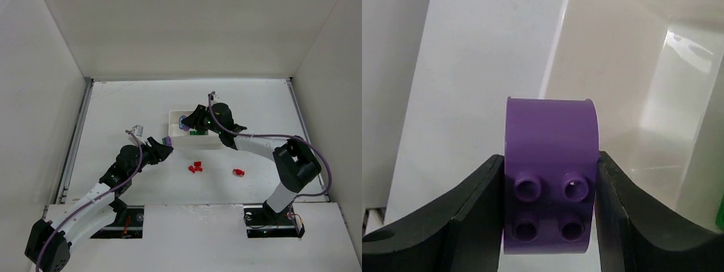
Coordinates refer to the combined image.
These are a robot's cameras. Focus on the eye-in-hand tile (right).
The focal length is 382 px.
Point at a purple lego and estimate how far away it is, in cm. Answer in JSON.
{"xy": [548, 157], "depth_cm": 12.6}
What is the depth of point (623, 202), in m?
0.094
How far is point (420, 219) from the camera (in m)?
0.085
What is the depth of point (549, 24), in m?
0.376
